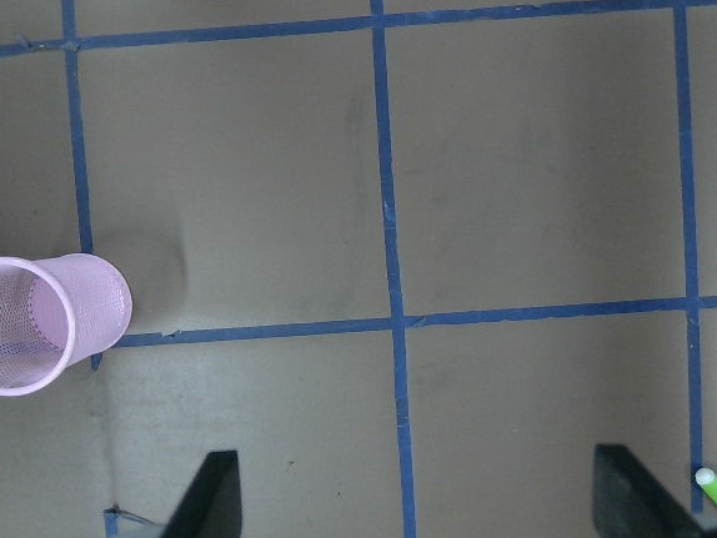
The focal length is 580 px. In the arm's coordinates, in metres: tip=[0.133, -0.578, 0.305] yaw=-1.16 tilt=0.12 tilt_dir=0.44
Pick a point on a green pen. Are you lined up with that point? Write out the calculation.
Green pen: at (712, 484)
Spot straight below the gripper: (388, 324)
Offset right in the image ≈ 0.257 m
Offset up in the image ≈ -0.135 m
Image right, in the arm's axes = (cos(yaw), sin(yaw)) = (cos(-1.16), sin(-1.16)) = (0.399, -0.917)
Image up, in the arm's axes = (-sin(yaw), cos(yaw)) = (0.917, 0.399)
Move = offset right · image right + offset up · image up = 0.257 · (0.399, -0.917) + (-0.135) · (0.917, 0.399) = (-0.021, -0.290) m
Goal = tip + move = (0.133, -0.578) + (-0.021, -0.290) = (0.112, -0.868) m
Distance to move = √((-0.021)² + (-0.290)²) = 0.291 m
Lined up (within 0.02 m)? 0.291 ≥ 0.02, so no
